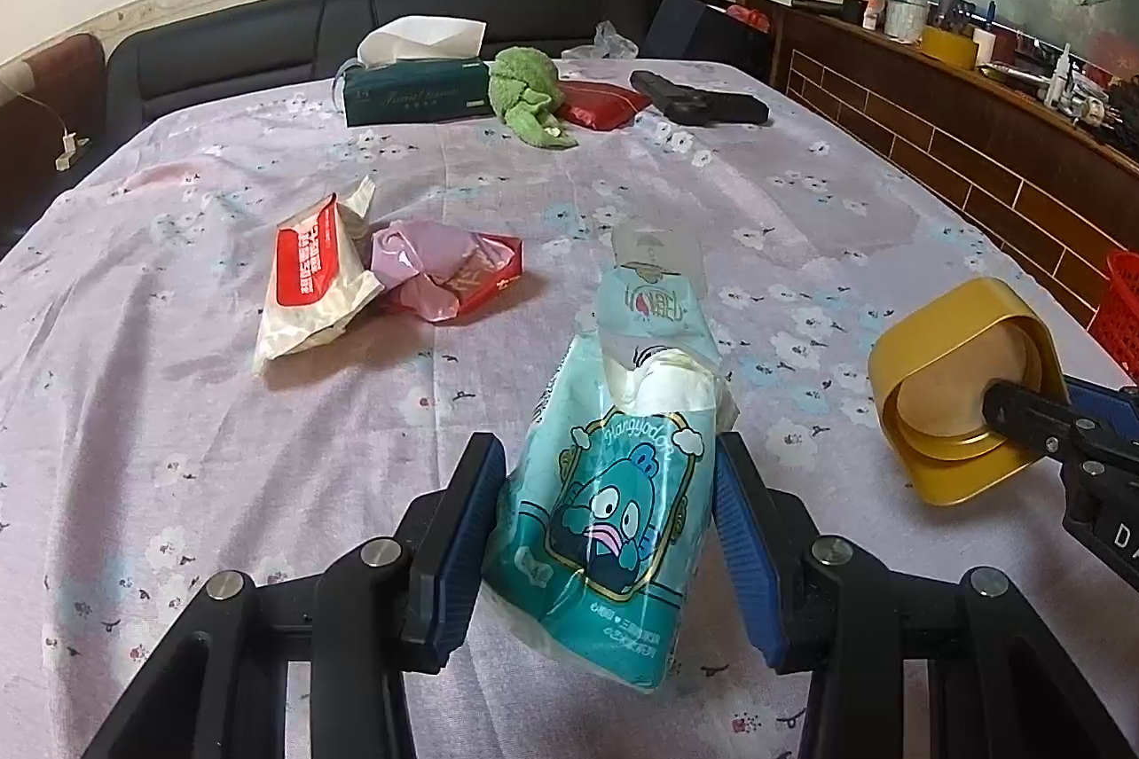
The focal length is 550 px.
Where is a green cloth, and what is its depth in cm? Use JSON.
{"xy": [527, 93], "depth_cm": 46.5}
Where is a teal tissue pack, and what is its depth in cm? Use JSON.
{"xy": [611, 496], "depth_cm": 10.0}
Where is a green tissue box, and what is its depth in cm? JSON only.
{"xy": [416, 93], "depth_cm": 46.4}
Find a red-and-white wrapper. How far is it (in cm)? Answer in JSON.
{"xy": [314, 284], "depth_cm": 23.0}
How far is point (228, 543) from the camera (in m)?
0.15
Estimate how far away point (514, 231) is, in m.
0.33
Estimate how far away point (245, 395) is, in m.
0.20
